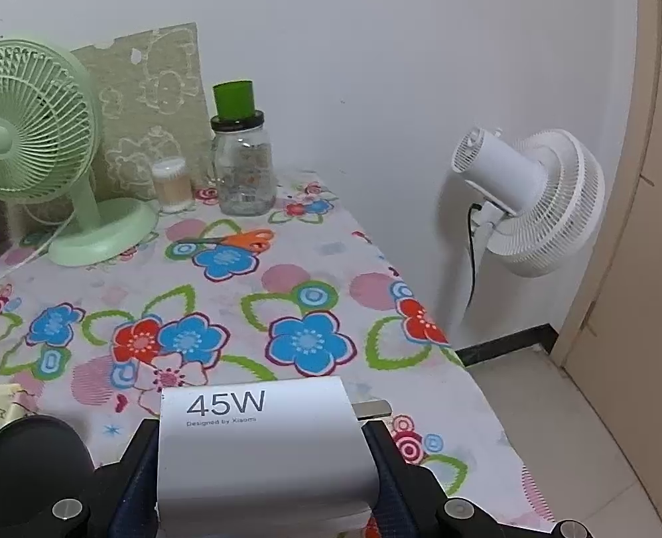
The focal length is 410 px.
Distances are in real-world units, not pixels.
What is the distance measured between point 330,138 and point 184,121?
0.820 ft

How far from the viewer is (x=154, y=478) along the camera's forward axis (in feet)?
0.28

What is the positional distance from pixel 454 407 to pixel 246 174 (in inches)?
15.22

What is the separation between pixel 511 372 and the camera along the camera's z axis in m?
1.26

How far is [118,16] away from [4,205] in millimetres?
373

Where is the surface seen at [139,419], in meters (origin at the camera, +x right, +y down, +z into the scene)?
(-0.153, 0.120, 0.288)

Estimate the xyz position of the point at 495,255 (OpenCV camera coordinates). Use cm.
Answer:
(30.6, -3.3, 71.5)

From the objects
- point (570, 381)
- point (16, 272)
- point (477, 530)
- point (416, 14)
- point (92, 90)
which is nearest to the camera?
point (477, 530)

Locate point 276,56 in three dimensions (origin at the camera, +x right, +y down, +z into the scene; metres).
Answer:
(-0.073, -0.342, 0.588)

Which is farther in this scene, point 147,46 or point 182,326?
point 147,46

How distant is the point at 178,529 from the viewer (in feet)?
0.25

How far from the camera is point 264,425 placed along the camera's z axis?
100mm

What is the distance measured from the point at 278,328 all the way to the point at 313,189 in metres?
0.31

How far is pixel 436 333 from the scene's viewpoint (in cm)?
38.1

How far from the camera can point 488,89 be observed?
73.0cm

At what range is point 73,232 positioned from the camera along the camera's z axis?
50.9 cm

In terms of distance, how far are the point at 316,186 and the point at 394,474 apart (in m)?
0.59

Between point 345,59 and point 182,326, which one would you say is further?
point 345,59

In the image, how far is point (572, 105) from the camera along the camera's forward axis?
0.81 metres

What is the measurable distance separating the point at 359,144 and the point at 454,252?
37.6 cm

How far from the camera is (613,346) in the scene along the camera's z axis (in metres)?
1.03

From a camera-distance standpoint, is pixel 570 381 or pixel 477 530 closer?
pixel 477 530

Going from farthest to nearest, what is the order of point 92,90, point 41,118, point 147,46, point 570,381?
point 570,381, point 147,46, point 92,90, point 41,118
